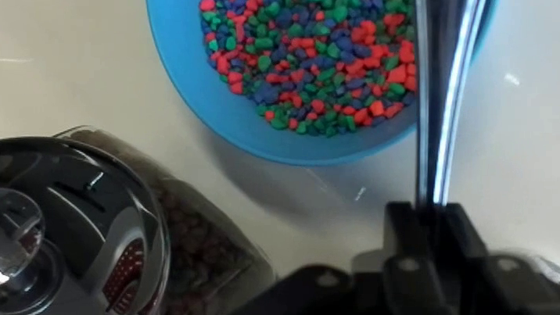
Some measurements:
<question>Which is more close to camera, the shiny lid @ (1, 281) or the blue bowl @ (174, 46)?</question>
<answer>Should be the shiny lid.</answer>
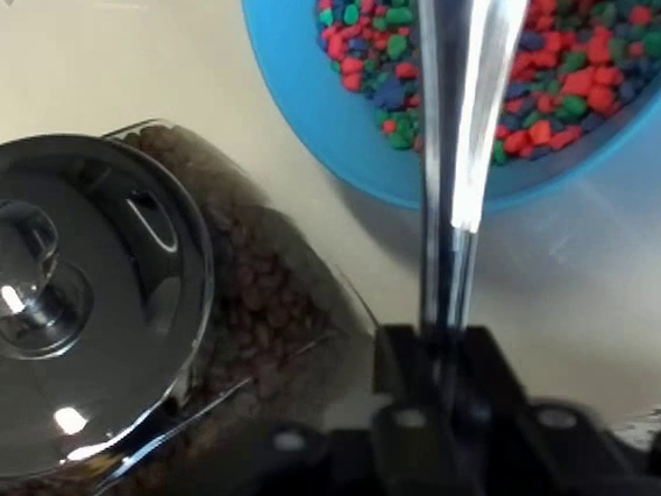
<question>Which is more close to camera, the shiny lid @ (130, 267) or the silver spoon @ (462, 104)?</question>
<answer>Should be the silver spoon.</answer>
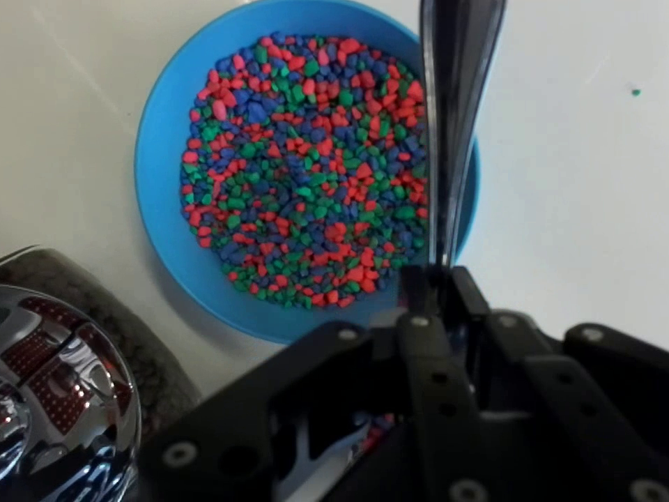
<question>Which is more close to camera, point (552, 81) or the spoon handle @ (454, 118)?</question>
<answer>Should be the spoon handle @ (454, 118).</answer>
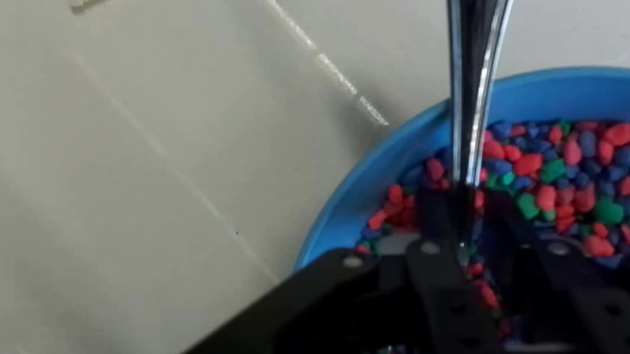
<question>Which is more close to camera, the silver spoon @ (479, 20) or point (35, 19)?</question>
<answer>Should be the silver spoon @ (479, 20).</answer>
